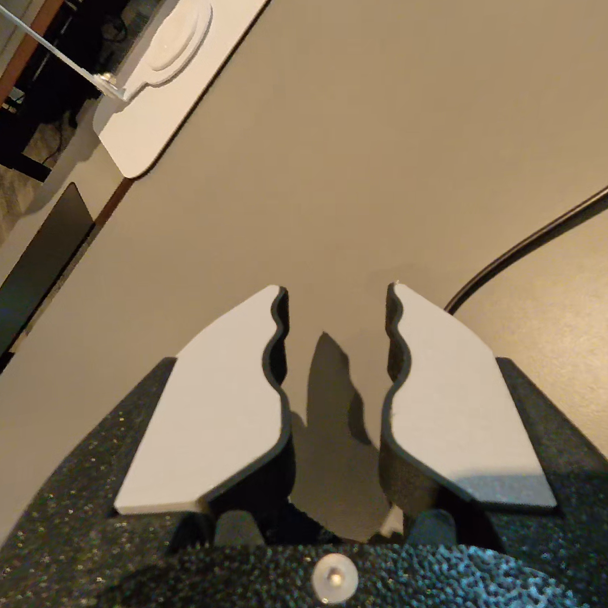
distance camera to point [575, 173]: 13.2 cm
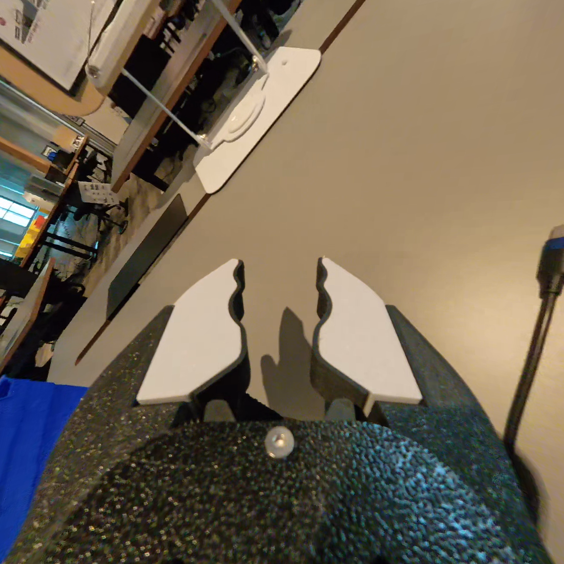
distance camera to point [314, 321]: 17.4 cm
